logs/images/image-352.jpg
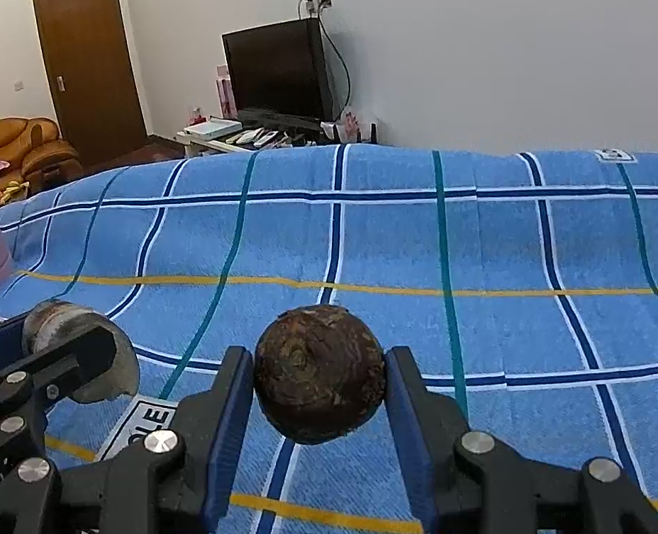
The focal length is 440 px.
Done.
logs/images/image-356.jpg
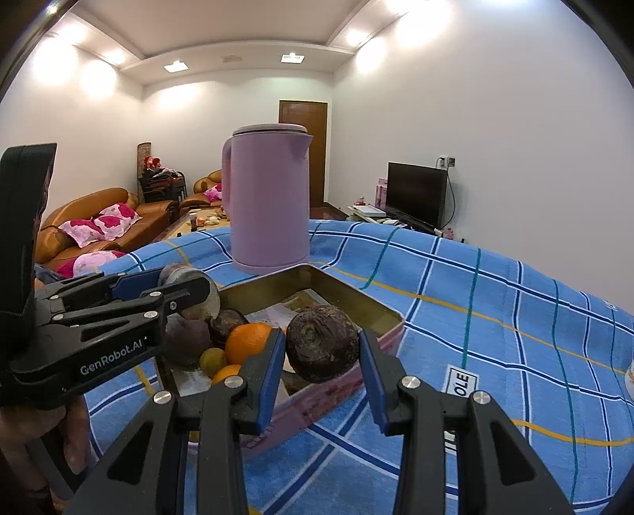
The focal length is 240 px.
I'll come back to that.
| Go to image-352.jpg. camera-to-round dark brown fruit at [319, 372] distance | 0.4 feet. |
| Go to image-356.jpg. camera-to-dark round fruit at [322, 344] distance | 0.4 feet. |
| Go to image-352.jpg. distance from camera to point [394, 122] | 5.3 feet. |
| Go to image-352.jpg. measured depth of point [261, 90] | 6.4 feet. |
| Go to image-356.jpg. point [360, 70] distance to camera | 8.2 feet. |
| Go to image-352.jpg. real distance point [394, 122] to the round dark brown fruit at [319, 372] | 5.4 feet. |
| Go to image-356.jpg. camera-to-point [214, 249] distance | 1.4 feet. |
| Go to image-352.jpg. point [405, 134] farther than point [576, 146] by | 1.6 feet. |
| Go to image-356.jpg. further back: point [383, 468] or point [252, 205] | Point [252, 205]. |
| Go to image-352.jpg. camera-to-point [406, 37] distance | 4.5 feet. |
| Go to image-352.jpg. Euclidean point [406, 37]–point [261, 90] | 2.8 feet. |
